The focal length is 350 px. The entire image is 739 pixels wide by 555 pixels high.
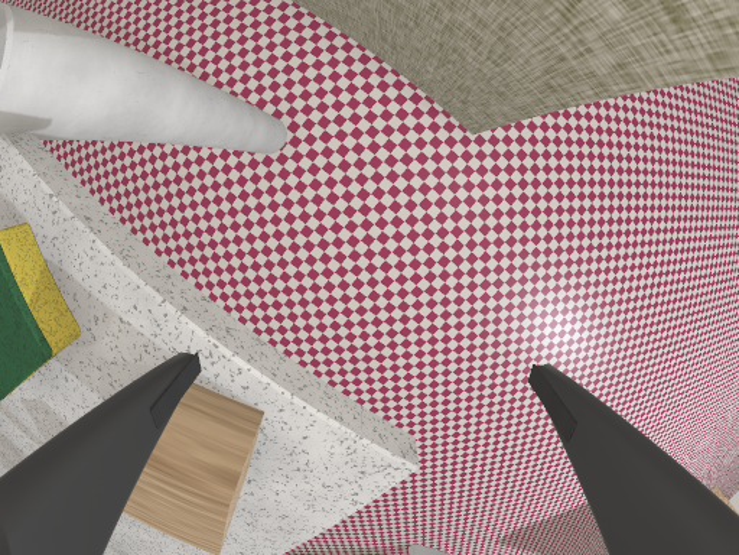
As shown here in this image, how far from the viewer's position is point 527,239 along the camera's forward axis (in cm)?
81.8

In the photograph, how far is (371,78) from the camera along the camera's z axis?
2.313 feet

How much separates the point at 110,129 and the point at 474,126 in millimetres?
675

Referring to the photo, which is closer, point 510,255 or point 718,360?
point 510,255

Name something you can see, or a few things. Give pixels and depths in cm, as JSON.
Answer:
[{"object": "cube", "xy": [198, 469], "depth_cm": 11.1}, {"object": "sponge", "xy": [29, 310], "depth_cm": 11.4}]

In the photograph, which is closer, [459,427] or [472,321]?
[472,321]

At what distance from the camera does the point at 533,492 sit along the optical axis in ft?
3.701

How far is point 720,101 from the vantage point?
0.653m

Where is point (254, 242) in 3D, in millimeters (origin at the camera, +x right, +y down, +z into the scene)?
(-283, -87, 821)

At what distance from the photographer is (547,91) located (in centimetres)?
34.5

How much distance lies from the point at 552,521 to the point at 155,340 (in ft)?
6.075

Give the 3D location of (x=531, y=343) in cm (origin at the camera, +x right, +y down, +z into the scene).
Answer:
(46.6, 18.8, 90.8)

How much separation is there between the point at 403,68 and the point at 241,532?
80.3 centimetres

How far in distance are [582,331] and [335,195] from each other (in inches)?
31.87

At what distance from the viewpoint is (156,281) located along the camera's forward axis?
148mm

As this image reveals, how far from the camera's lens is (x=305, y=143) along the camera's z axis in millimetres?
751

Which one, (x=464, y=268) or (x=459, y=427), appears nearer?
(x=464, y=268)

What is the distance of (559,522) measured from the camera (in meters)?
1.231
